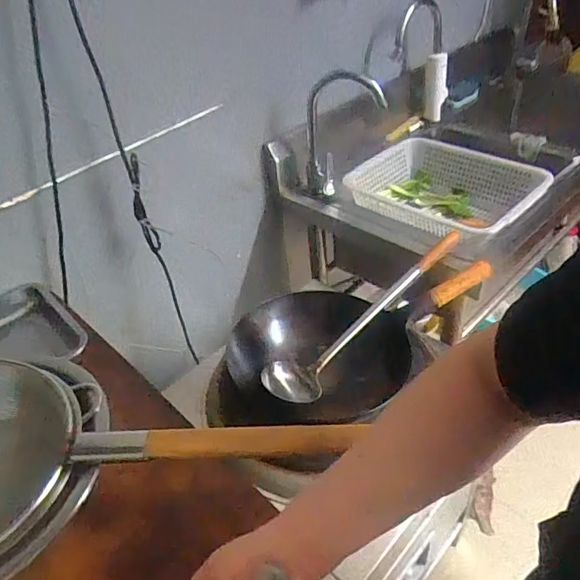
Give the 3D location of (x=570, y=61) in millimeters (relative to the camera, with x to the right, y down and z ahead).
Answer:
(868, -707, 1531)

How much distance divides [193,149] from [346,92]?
1.210 feet

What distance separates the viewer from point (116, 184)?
921mm

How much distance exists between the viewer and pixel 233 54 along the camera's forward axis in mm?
701

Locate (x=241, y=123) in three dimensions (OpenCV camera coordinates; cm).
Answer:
(-10.8, -36.6, 108.9)

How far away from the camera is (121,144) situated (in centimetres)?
90.1

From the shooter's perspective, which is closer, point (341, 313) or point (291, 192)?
point (341, 313)

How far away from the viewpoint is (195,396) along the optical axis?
3.036 feet

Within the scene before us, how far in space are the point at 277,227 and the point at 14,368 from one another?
65.6 centimetres

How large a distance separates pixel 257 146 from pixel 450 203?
50.1 centimetres

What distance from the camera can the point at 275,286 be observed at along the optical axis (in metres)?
1.25

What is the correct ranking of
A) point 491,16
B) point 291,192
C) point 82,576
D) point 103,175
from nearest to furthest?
point 82,576, point 103,175, point 291,192, point 491,16

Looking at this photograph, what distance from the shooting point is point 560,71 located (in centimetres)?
153.8

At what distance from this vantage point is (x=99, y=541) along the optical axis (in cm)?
57.4

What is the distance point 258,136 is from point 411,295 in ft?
1.77

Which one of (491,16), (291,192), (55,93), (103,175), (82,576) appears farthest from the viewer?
(491,16)

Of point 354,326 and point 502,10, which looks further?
point 502,10

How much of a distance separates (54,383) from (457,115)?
1.30 meters

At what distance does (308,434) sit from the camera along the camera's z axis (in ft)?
1.73

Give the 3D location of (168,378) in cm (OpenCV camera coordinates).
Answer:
(-30.6, 22.5, 125.0)

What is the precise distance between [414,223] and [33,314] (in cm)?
79.7

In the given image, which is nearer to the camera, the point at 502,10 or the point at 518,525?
the point at 518,525

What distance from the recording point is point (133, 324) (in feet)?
3.78
